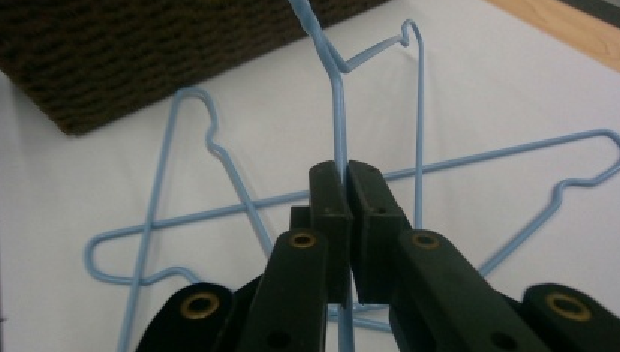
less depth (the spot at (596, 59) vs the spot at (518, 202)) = The spot at (518, 202).
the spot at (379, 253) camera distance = 3 inches.
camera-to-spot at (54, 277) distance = 8 inches.
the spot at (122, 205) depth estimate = 9 inches.
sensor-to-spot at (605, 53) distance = 13 inches.
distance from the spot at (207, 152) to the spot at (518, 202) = 9 inches.
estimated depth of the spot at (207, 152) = 10 inches.
